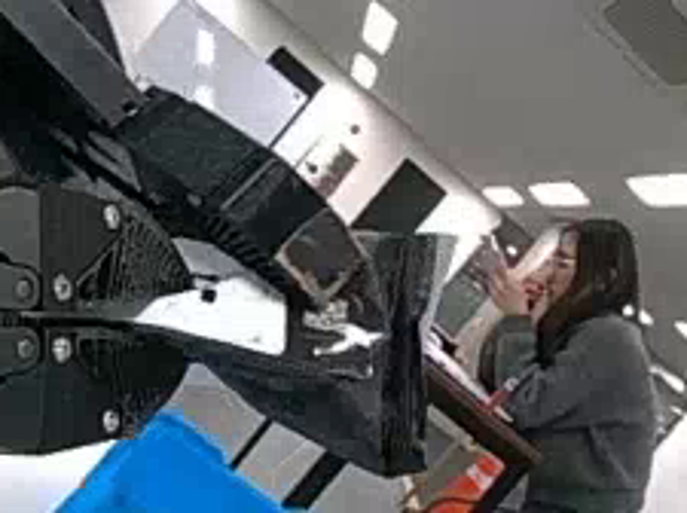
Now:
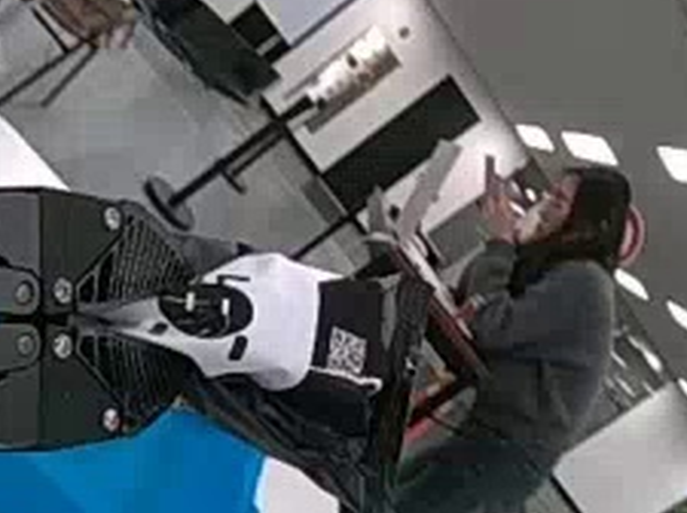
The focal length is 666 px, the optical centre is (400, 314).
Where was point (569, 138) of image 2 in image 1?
[536, 190]
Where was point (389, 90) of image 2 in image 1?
[353, 185]
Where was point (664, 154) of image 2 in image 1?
[634, 184]
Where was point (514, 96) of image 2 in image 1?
[474, 164]
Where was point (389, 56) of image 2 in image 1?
[346, 155]
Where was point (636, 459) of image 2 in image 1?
out of view
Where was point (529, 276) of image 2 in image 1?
[555, 344]
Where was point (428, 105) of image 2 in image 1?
[394, 192]
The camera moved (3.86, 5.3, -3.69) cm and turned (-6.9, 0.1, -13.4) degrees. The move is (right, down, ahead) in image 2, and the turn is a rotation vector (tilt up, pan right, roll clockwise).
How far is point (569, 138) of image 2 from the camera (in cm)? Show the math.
In image 1: (536, 190)
Lens distortion: small
Corrected for the turn = (536, 190) rotated by (6.9, -0.1, 13.4) degrees = (574, 142)
Parallax in x = 574 - 569 = 5 px, too small to triangulate
Depth by eye ≈ 597.8 cm
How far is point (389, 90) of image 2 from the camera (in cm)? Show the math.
In image 1: (353, 185)
Lens distortion: small
Corrected for the turn = (353, 185) rotated by (6.9, -0.1, 13.4) degrees = (392, 92)
Parallax in x = 392 - 389 = 3 px, too small to triangulate
Depth by eye ≈ 678.1 cm
